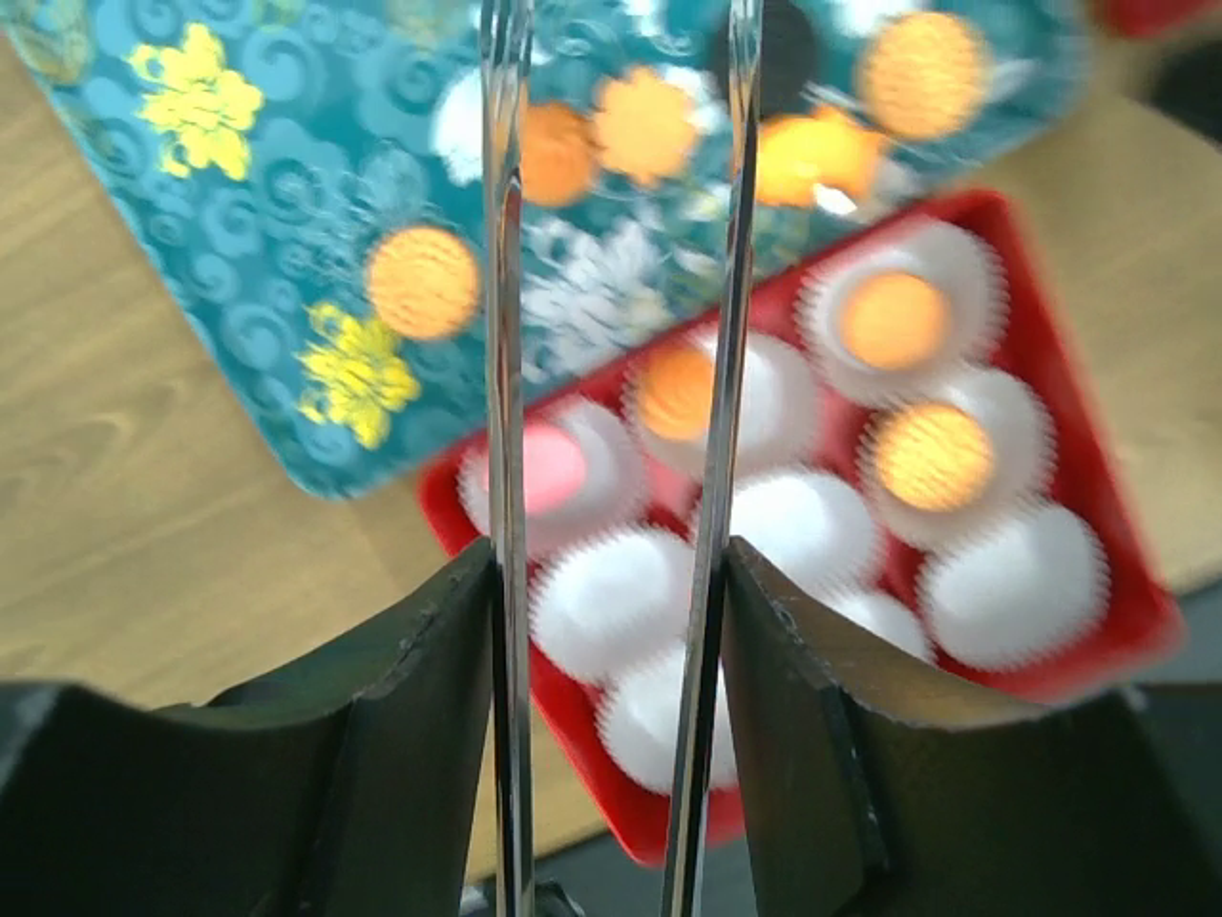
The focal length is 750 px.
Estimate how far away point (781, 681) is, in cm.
9.1
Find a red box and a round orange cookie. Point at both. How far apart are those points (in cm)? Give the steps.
Red box: pixel (1142, 625), depth ≈ 30.7 cm
Round orange cookie: pixel (422, 272), depth ≈ 31.7 cm
Gap across the image ≈ 33.6 cm
Depth gap = 31.7 - 30.7 = 1.0 cm
Total distance = √(gap across the image² + depth gap²) = √(33.6² + 1.0²) = 33.6 cm
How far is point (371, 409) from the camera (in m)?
0.34
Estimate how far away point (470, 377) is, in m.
0.34
